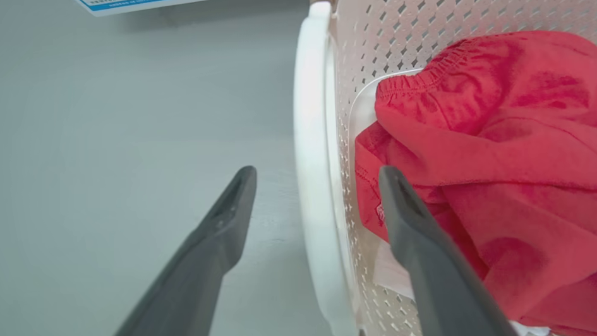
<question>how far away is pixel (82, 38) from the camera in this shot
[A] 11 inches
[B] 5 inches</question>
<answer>A</answer>
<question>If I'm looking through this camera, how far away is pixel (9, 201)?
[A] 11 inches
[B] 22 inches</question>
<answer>A</answer>
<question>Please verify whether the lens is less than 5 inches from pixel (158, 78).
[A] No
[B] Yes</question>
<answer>A</answer>
